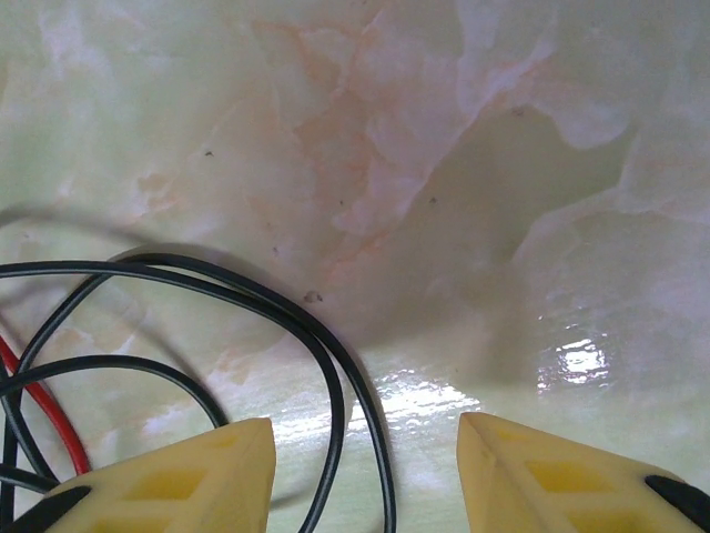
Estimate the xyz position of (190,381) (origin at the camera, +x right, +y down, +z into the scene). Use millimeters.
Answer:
(-46, 31, 118)

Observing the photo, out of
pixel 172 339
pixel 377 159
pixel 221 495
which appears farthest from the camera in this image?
pixel 172 339

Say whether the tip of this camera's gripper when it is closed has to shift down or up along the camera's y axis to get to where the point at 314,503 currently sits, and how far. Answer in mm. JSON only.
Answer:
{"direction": "down", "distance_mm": 29}

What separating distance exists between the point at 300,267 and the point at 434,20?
61 millimetres

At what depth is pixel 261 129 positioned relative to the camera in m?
0.10

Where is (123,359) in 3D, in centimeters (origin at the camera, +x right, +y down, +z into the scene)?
(-6.5, 2.5, 11.8)

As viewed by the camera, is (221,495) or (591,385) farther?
(591,385)

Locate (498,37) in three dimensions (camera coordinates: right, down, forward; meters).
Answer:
(0.028, -0.046, 0.087)

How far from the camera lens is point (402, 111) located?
9.3 centimetres

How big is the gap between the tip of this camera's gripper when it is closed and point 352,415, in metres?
0.02

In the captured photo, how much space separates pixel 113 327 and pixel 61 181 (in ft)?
0.13

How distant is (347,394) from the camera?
0.370 ft

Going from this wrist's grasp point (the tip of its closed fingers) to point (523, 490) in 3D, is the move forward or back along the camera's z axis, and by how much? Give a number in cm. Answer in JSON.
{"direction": "back", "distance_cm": 3.2}

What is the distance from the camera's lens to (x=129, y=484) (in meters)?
0.07

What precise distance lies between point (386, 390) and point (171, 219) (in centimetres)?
6.9

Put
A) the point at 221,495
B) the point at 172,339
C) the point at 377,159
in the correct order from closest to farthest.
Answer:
1. the point at 221,495
2. the point at 377,159
3. the point at 172,339

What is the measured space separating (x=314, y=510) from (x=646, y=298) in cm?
10.0

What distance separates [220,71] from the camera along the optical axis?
97mm

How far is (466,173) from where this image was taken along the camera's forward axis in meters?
0.09

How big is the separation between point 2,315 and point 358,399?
0.11m

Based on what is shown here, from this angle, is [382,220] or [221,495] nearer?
[221,495]

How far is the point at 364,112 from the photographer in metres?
0.09

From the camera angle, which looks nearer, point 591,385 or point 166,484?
point 166,484

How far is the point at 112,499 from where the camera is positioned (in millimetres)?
61

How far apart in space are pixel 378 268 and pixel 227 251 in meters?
0.04

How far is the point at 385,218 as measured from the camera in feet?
0.33

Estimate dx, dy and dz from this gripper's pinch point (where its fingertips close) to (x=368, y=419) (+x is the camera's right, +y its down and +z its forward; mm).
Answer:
(1, 3, 19)
